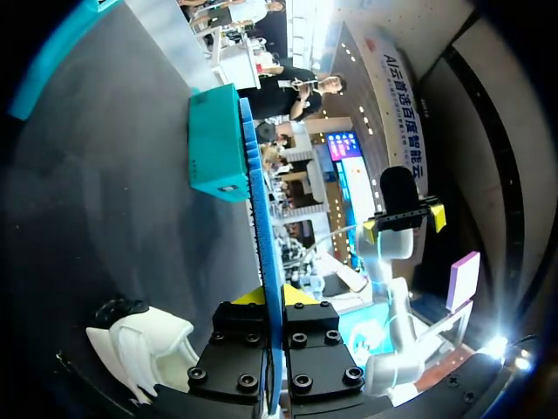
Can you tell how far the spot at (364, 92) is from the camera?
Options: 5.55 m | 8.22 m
5.55 m
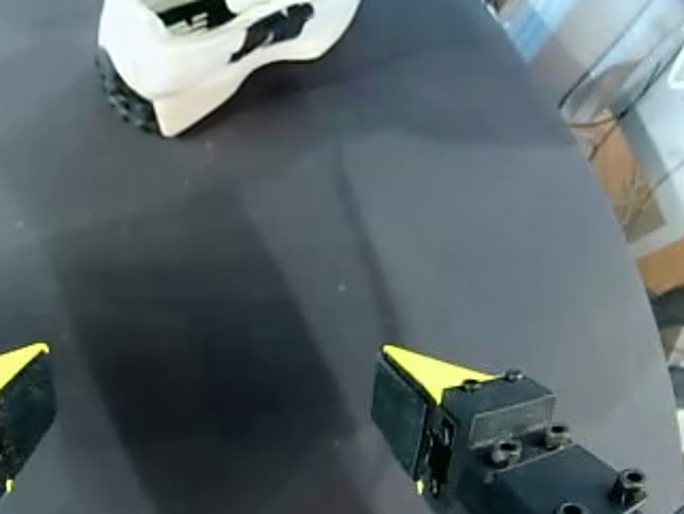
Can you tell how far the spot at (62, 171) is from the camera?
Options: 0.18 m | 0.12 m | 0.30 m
0.30 m
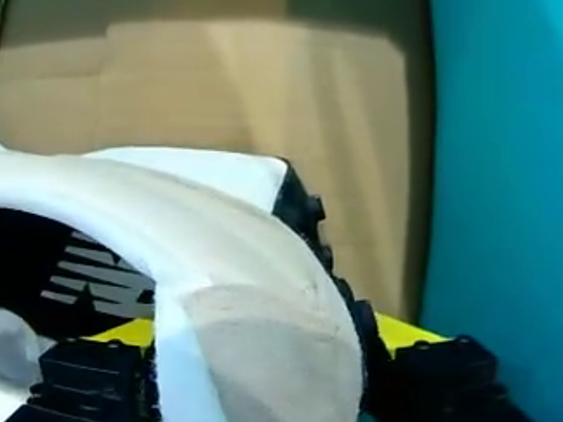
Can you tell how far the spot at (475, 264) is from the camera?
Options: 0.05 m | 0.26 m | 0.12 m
0.12 m
